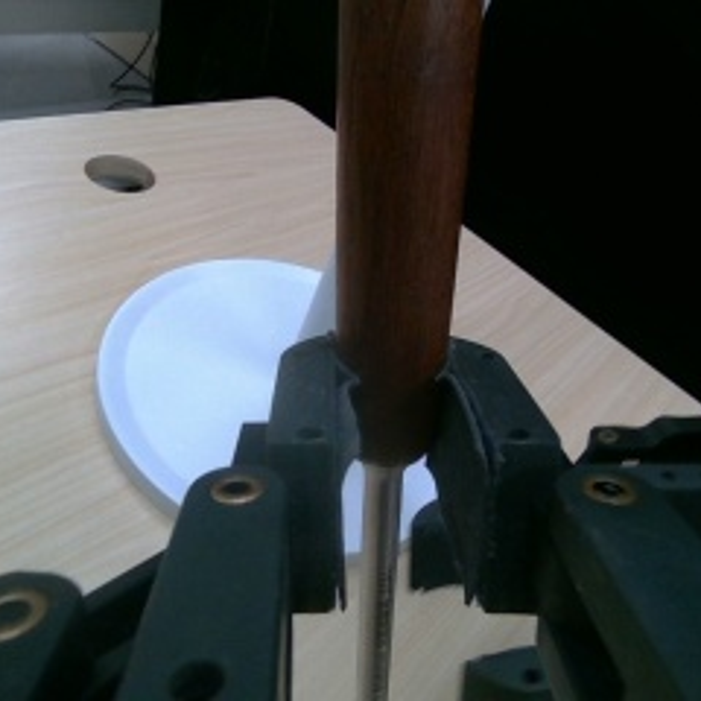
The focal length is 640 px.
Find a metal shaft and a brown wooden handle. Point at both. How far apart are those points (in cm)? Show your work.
Metal shaft: pixel (384, 477), depth: about 9.6 cm
Brown wooden handle: pixel (407, 36), depth: about 7.9 cm
Difference in the image plane: about 5.8 cm
Depth difference = 9.6 - 7.9 = 1.7 cm
Straight-line distance = sqrt(difference in the image plane^2 + depth difference^2) = sqrt(5.8^2 + 1.7^2) = 6.0 cm
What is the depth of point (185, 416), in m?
0.306
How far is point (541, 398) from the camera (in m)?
0.416
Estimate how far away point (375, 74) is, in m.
0.079
